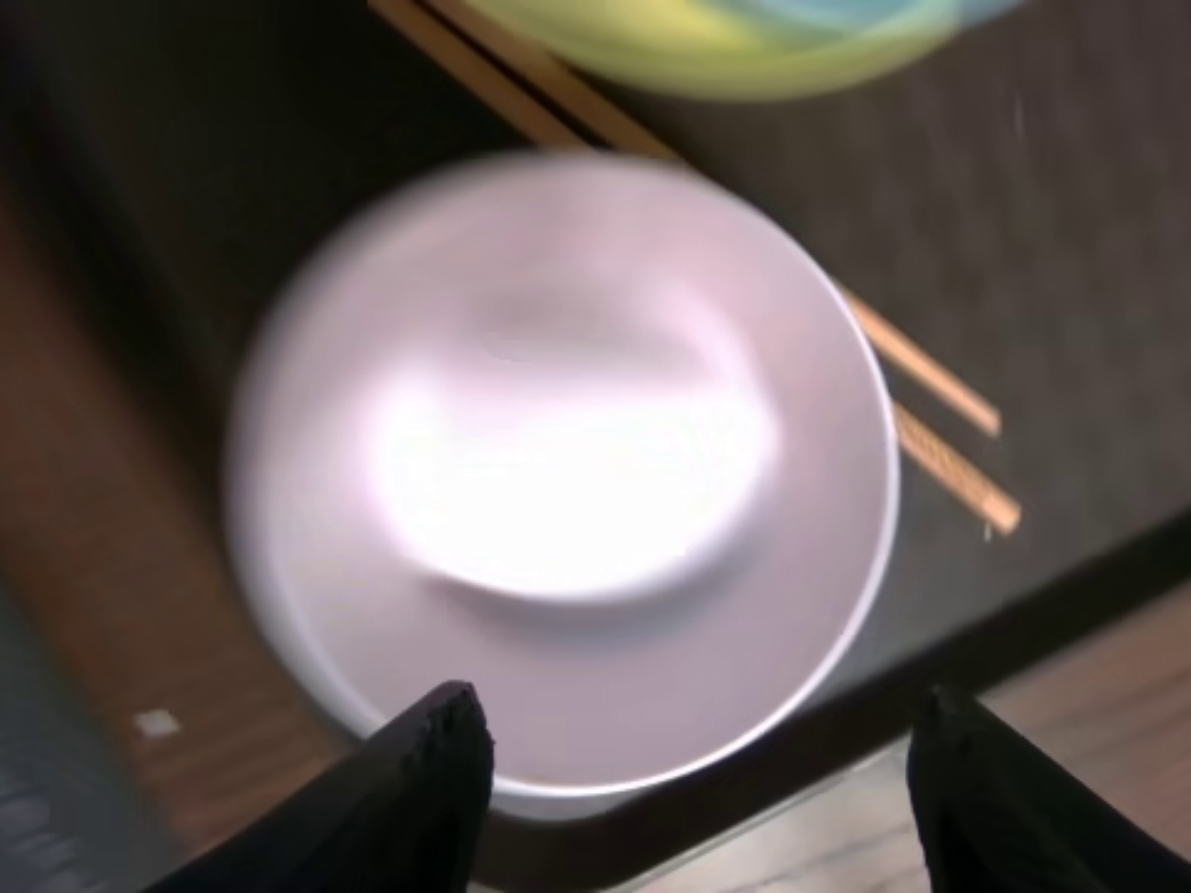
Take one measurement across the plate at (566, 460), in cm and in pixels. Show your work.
Physical size ≈ 11.9 cm
Edge pixels: (562, 155), (562, 795)
Size in pixels = 795 - 155 = 640 px
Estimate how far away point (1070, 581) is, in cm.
22.2
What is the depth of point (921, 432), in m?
0.209
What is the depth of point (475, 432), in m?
0.188
